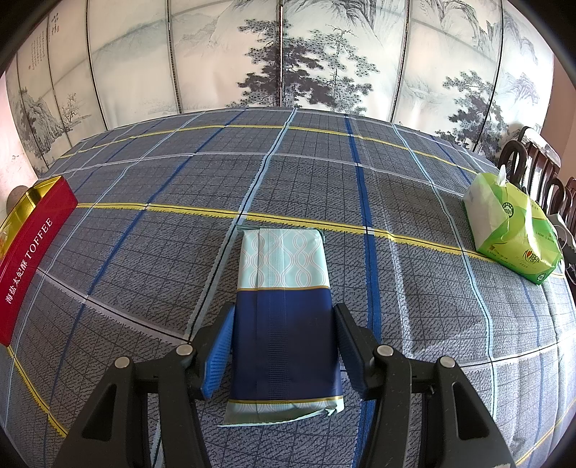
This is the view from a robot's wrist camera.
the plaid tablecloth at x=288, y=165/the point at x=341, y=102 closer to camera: The plaid tablecloth at x=288, y=165.
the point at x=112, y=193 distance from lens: 21.1 centimetres.
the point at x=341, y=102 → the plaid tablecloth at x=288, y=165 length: 75.5 centimetres.
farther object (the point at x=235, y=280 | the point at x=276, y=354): The point at x=235, y=280.
